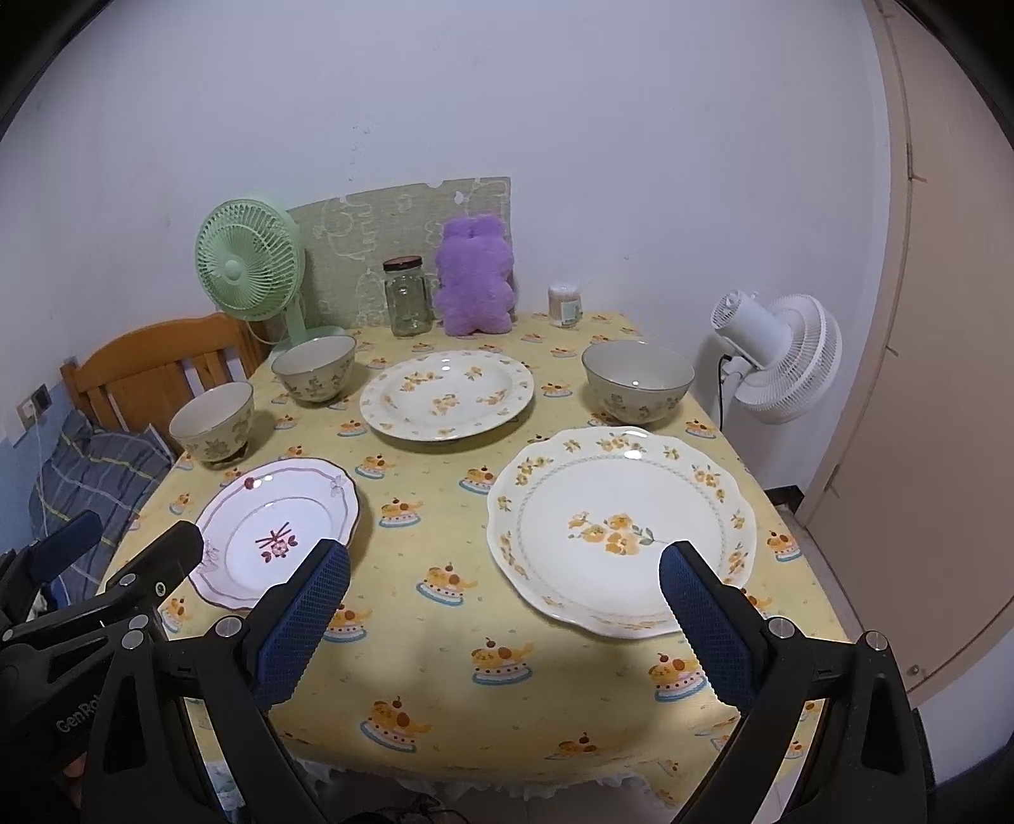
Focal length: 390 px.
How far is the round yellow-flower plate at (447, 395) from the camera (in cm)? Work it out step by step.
Real span ≈ 20.2 cm
Opposite edges: (361, 415), (532, 377)
Span in the image = sqrt((532 - 361)^2 + (415 - 377)^2) = 175 px
Depth = focal length * real span / span in the image = 390 * 20.2 / 175 = 45.0 cm
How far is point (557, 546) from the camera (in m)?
0.29
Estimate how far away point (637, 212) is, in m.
0.65
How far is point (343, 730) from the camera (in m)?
0.18
